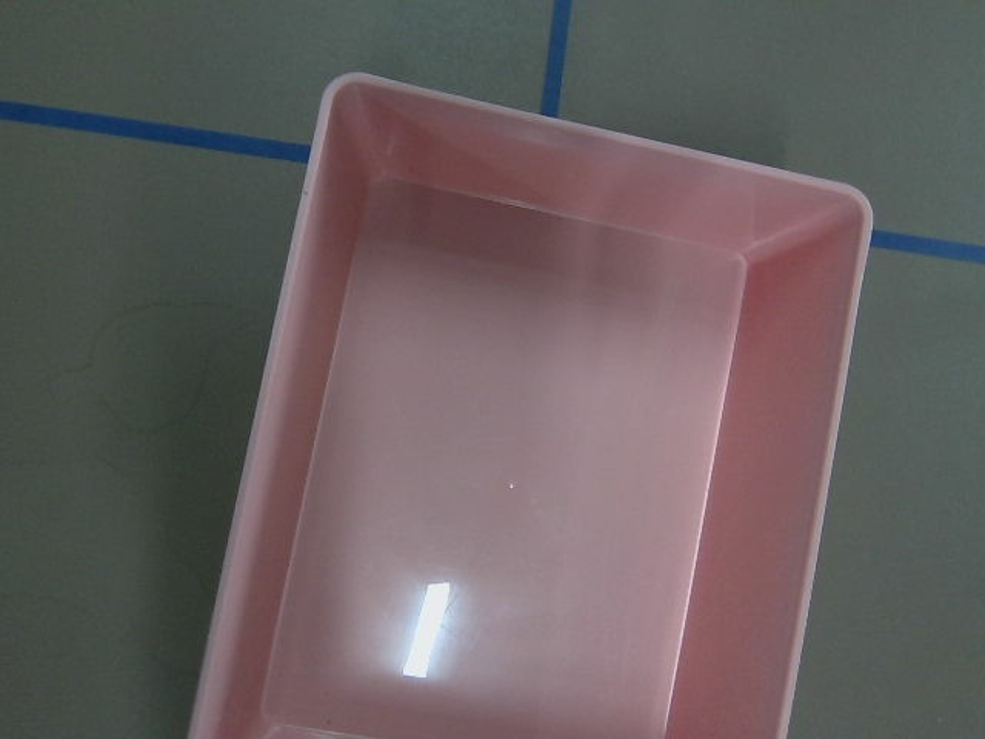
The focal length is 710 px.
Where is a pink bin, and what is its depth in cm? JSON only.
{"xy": [534, 488], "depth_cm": 39.9}
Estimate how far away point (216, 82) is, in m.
0.393
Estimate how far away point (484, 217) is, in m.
0.402
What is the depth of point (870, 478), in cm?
41.8
